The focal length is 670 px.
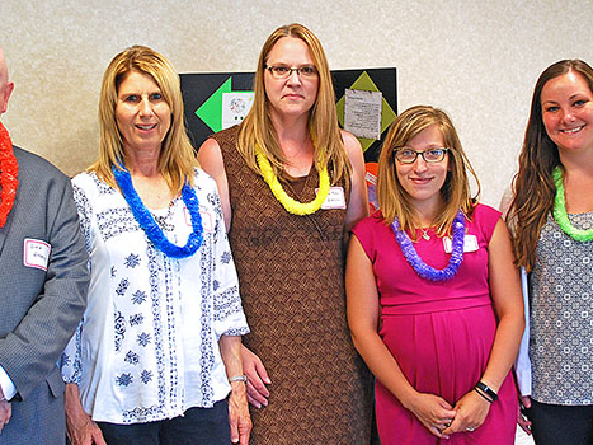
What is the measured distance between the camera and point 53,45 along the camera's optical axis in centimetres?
298

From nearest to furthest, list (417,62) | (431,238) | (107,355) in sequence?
(107,355), (431,238), (417,62)

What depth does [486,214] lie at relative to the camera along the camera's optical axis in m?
2.44

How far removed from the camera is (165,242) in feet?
6.63

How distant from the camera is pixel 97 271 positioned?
6.60ft

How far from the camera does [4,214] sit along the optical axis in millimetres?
1800

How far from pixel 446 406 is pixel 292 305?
2.00 ft

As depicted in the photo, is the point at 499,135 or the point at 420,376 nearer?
the point at 420,376

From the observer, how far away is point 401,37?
144 inches

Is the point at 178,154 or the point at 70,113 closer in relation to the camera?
the point at 178,154

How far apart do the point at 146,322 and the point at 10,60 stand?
1592 mm

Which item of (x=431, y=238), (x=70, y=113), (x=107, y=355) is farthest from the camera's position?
(x=70, y=113)

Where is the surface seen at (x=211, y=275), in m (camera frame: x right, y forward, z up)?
(-0.28, 2.20, -0.17)

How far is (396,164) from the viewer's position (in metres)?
2.41

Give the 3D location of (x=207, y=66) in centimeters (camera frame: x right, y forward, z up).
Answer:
(-43, 327, 76)

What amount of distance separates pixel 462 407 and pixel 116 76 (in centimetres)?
155

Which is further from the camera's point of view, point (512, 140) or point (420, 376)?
point (512, 140)

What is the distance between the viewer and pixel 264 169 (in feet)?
7.91

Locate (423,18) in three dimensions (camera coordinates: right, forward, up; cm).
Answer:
(69, 369, 111)

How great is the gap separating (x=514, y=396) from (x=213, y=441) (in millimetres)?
1032

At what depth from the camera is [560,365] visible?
2.30 metres

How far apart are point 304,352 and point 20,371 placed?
1.02 metres

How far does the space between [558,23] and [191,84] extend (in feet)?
7.27
